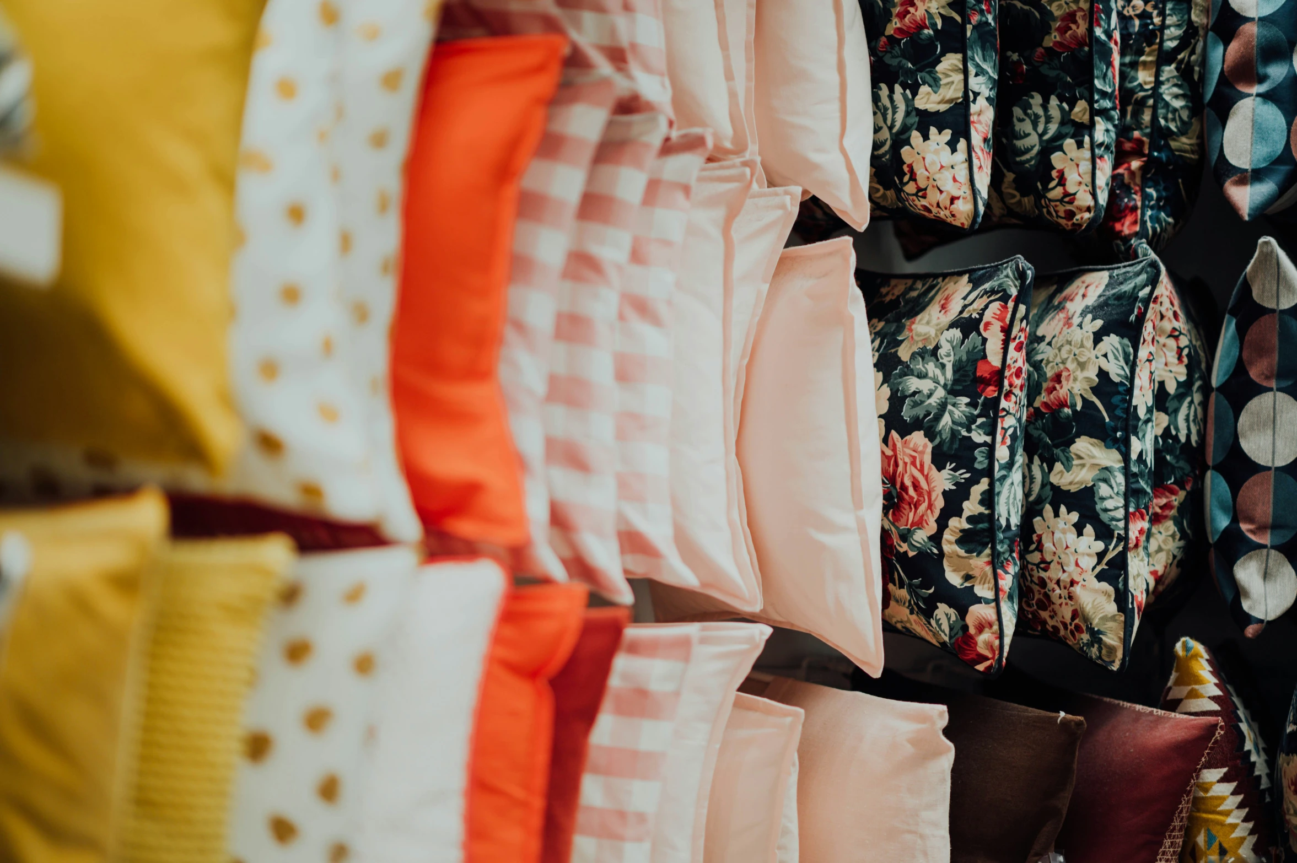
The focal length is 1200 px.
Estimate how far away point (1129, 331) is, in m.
1.51
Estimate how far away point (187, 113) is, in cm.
81.0
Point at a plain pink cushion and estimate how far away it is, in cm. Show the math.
Position in the image: (869, 776)
Edges: (799, 680), (926, 862)
Apparent size = √((926 - 799)² + (862 - 680)²) = 222 px
Physical size ≈ 26.2 cm
Depth = focal length · physical size / apparent size = 1200 · 26.2 / 222 = 141.6 cm
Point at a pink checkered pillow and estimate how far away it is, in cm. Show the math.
Position in the image: (596, 358)
Edges: (576, 576), (615, 117)
Apparent size = √((615 - 576)² + (576 - 117)²) = 461 px
Physical size ≈ 44.5 cm
Depth = focal length · physical size / apparent size = 1200 · 44.5 / 461 = 115.8 cm
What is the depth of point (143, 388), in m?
0.78
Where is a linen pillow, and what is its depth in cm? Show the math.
Position in the image: (466, 280)
Edges: (446, 533), (482, 39)
Apparent size = √((482 - 446)² + (533 - 39)²) = 495 px
Physical size ≈ 40.3 cm
Depth = focal length · physical size / apparent size = 1200 · 40.3 / 495 = 97.7 cm
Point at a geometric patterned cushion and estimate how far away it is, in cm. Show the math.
Position in the image: (1223, 767)
Edges: (1197, 643), (1241, 858)
Apparent size = √((1241 - 1197)² + (858 - 643)²) = 219 px
Physical size ≈ 31.0 cm
Depth = focal length · physical size / apparent size = 1200 · 31.0 / 219 = 169.9 cm
